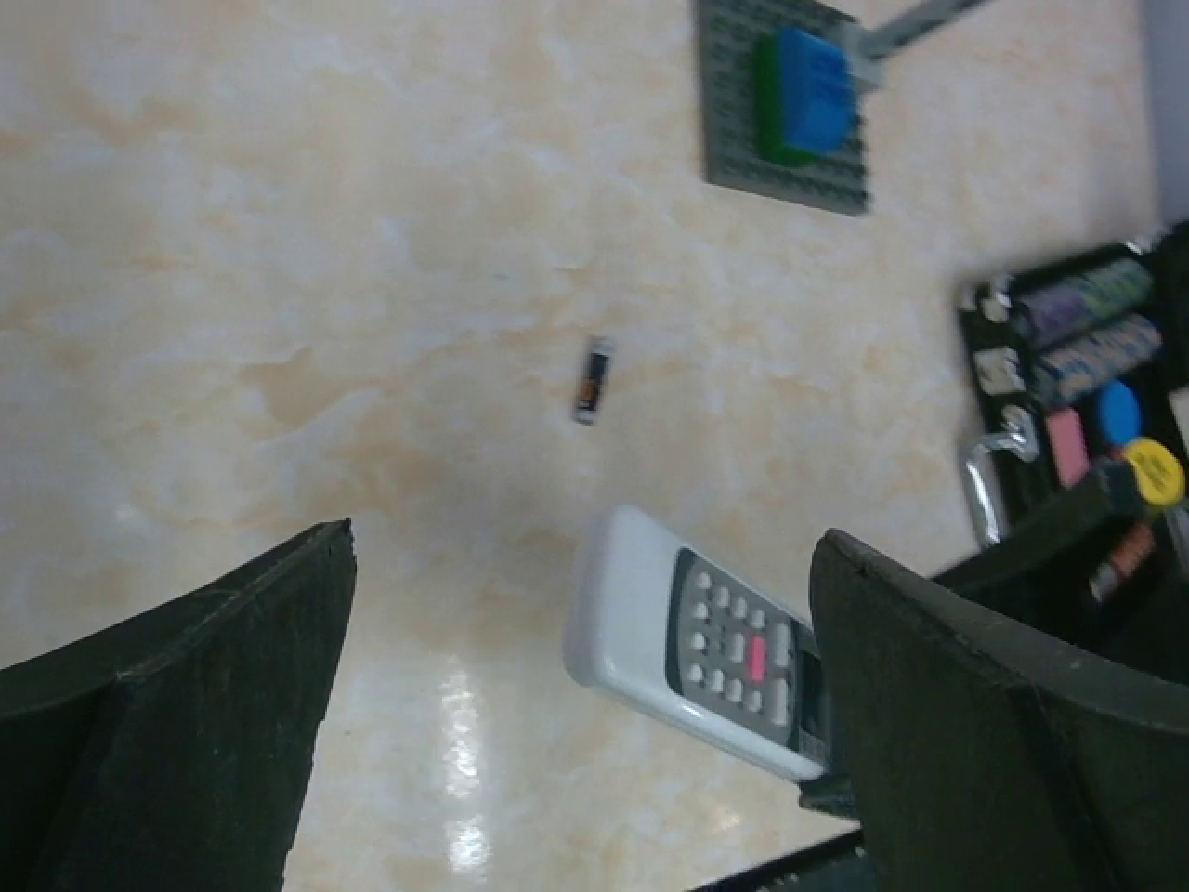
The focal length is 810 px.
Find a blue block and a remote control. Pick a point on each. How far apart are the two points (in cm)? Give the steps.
Blue block: at (814, 75), depth ≈ 42.2 cm
Remote control: at (690, 645), depth ≈ 23.2 cm
Offset across the image ≈ 27.0 cm
Depth offset = 42.2 - 23.2 = 19.0 cm
Total distance = sqrt(offset across the image^2 + depth offset^2) = sqrt(27.0^2 + 19.0^2) = 33.0 cm
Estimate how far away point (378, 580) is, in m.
0.326
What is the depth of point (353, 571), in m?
0.154
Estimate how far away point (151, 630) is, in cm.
9.5
